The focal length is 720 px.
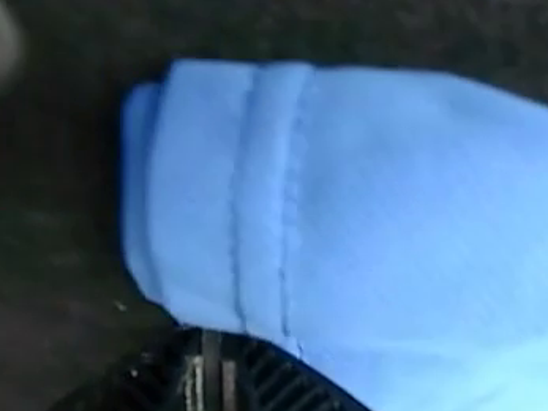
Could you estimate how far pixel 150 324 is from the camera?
0.13 m

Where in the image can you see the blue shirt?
(455, 220)

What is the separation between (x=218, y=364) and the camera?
12.0cm

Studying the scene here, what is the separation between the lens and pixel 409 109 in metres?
0.12

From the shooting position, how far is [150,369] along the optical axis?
0.363 feet

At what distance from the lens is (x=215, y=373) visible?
0.398ft

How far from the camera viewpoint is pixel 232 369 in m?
0.12

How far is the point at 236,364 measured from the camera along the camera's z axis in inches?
4.55

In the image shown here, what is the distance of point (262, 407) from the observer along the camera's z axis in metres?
0.10
